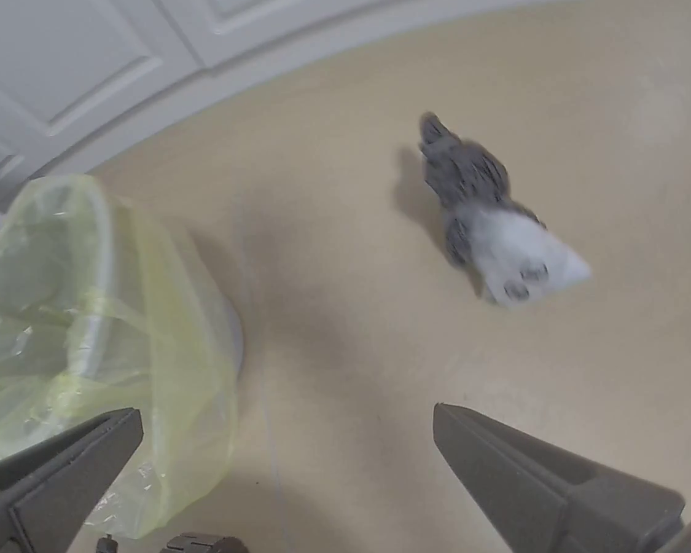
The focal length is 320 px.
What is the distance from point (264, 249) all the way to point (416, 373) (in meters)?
0.24

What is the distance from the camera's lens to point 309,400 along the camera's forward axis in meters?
0.34

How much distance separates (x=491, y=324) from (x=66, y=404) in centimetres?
37.1

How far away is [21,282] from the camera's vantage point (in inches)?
8.42

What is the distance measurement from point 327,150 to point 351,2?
0.26m

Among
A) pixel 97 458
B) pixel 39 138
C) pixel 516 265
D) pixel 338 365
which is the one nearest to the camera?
pixel 97 458

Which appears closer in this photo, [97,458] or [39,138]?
[97,458]

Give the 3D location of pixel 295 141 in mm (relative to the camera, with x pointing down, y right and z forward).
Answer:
(-208, -73, 460)

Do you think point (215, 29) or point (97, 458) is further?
point (215, 29)

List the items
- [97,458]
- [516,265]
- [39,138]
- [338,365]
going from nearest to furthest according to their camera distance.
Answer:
[97,458] → [516,265] → [338,365] → [39,138]

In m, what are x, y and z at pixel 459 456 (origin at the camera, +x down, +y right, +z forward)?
(0.052, 0.035, 0.086)

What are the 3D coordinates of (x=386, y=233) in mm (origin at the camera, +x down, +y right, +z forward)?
(-51, 51, 388)

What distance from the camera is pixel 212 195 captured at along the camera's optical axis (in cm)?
45.8

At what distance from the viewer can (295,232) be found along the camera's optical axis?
0.41m

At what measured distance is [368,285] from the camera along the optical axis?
0.37 meters

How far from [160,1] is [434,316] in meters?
0.56

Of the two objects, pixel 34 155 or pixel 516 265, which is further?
pixel 34 155

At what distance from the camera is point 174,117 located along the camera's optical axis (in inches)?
20.65

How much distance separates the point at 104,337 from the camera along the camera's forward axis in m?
0.14

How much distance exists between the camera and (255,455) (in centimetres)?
33.1

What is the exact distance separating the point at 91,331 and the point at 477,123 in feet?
1.61

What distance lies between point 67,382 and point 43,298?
19.5 centimetres

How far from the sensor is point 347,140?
44.2 centimetres
